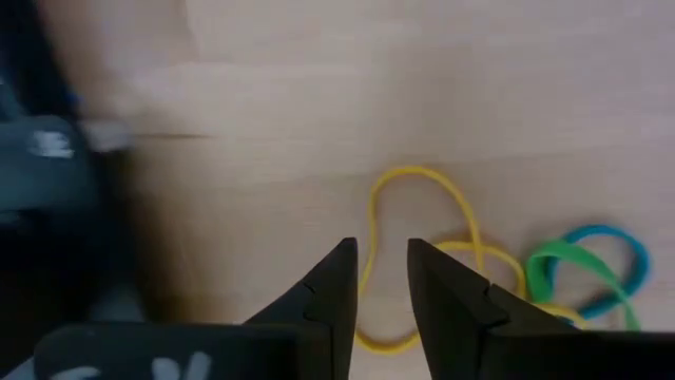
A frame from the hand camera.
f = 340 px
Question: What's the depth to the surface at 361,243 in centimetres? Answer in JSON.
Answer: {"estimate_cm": 12.5}

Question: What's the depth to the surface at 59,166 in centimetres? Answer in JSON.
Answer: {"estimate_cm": 11.8}

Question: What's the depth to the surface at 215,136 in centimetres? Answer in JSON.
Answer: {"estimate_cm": 12.3}

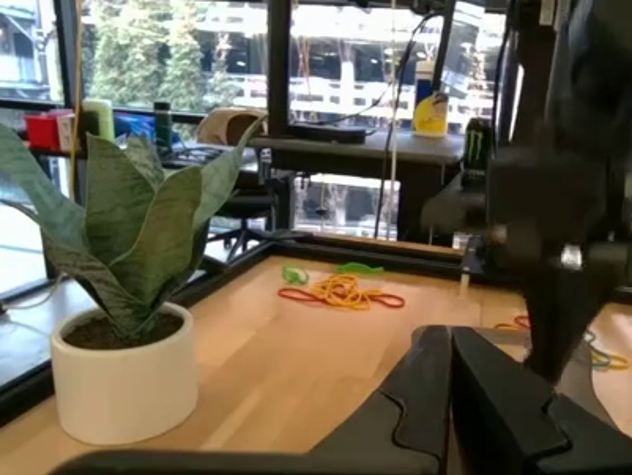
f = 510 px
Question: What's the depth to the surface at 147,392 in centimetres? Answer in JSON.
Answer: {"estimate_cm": 37.6}

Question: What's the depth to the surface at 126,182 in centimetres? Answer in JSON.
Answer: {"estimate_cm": 31.5}

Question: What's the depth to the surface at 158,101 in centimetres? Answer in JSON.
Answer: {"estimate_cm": 265.2}

